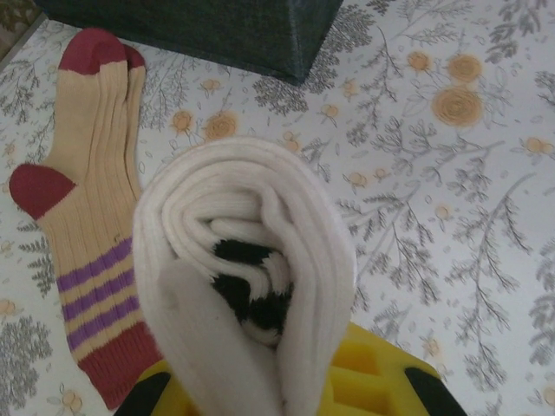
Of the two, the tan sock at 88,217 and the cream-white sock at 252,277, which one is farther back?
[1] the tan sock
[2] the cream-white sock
1
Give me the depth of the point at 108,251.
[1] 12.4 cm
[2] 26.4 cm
2
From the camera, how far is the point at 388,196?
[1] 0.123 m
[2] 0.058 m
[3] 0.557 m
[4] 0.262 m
4
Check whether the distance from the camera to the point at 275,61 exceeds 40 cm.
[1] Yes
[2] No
2
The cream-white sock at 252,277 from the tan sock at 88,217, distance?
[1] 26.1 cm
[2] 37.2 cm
1
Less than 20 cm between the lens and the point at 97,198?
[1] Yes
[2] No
2
